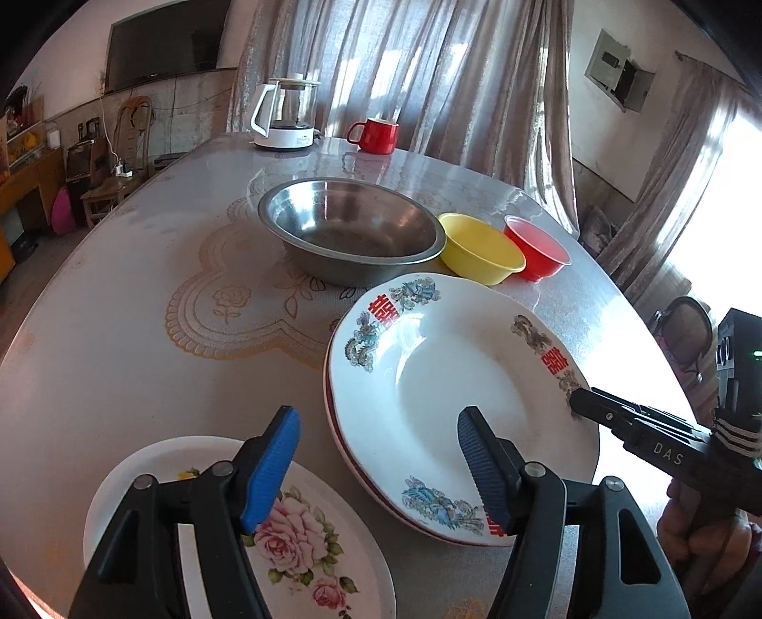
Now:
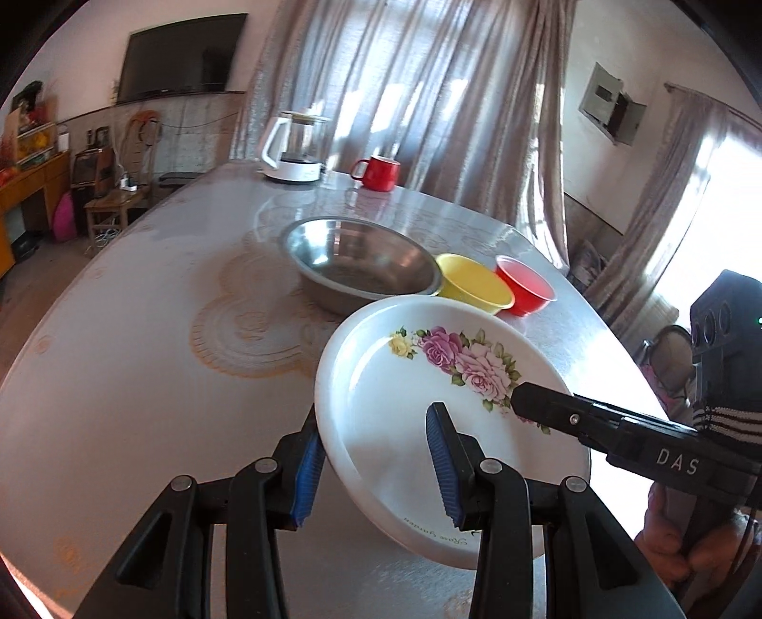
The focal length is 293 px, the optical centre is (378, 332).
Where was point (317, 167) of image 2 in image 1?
[310, 132]
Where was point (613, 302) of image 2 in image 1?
[624, 270]
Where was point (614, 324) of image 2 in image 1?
[626, 291]
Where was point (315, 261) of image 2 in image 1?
[301, 226]
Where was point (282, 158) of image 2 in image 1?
[273, 126]
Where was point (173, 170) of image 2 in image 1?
[169, 152]
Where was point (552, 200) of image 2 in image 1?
[561, 166]
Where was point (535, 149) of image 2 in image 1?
[541, 113]
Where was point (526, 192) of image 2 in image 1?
[533, 156]
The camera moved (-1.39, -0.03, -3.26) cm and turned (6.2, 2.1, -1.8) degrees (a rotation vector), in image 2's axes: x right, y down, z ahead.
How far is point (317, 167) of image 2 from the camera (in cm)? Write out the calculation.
Match in image 1: (310, 132)
Lens distortion: too large to triangulate
Depth ≈ 57.6 cm
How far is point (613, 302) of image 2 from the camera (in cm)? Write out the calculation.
Match in image 1: (624, 270)
Lens distortion: too large to triangulate
Depth ≈ 176.9 cm
